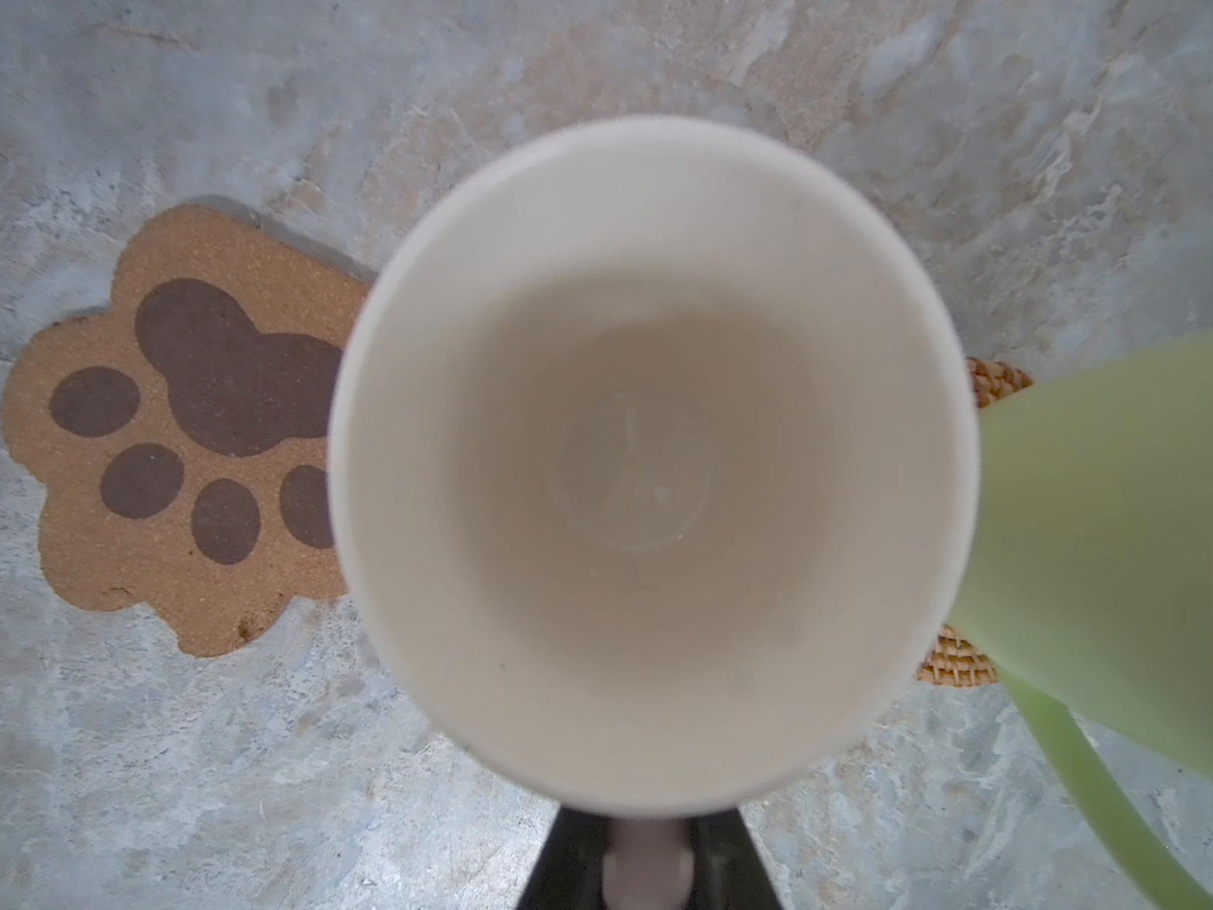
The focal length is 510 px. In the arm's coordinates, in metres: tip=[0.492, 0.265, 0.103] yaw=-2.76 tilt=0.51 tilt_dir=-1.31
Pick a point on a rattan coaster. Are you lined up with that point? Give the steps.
Rattan coaster: at (957, 665)
Spot straight below the gripper: (642, 774)
Offset right in the image ≈ 0.117 m
Offset up in the image ≈ -0.006 m (measured in the arm's xy plane; from this camera angle, the point appears above the landing spot)
Image right, in the arm's axes = (cos(yaw), sin(yaw)) = (cos(-2.76), sin(-2.76)) = (-0.928, -0.372)
Image up, in the arm's axes = (-sin(yaw), cos(yaw)) = (0.372, -0.928)
Move = offset right × image right + offset up × image up = 0.117 × (-0.928, -0.372) + (-0.006) × (0.372, -0.928) = (-0.111, -0.038) m
New position = tip + move = (0.492, 0.265) + (-0.111, -0.038) = (0.381, 0.227) m
Distance to move = √((-0.111)² + (-0.038)²) = 0.117 m
Lined up (within 0.02 m)? 0.117 ≥ 0.02, so no
